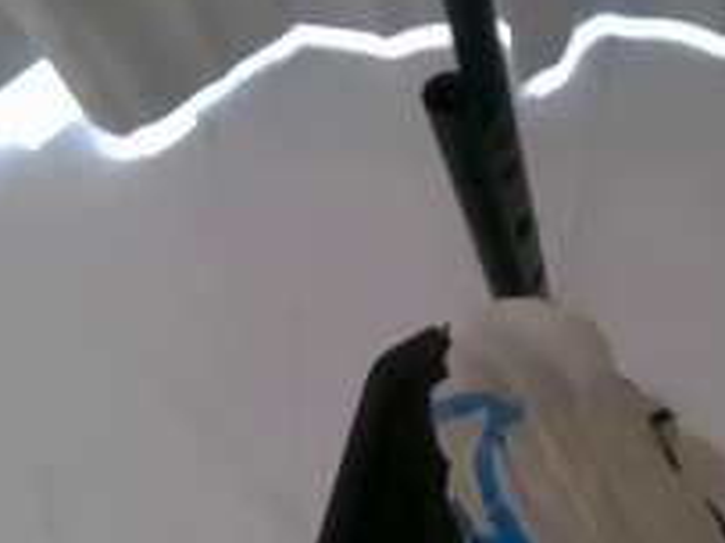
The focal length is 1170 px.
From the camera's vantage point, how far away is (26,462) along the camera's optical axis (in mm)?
1345

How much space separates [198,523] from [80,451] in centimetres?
18.1

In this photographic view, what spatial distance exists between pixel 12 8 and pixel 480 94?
110.0 centimetres

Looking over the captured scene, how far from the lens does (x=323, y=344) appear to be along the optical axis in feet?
4.394

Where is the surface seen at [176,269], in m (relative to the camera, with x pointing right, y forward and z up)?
(-0.228, 1.442, -0.001)

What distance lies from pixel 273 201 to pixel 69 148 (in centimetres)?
31.6

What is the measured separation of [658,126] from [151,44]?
0.645m

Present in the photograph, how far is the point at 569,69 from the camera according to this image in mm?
1453

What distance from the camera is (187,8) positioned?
1.510 metres

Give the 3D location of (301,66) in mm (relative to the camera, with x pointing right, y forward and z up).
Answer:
(-79, 1560, 264)

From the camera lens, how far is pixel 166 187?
151.2 centimetres

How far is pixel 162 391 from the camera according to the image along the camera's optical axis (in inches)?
53.30

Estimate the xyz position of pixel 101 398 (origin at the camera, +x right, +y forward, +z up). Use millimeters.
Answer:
(-308, 1369, -152)

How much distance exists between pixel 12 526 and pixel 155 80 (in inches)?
23.97

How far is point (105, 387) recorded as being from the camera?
1374 mm

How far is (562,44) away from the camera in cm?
145.5

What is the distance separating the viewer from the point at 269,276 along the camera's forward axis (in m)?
1.404

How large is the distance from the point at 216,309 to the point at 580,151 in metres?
0.469
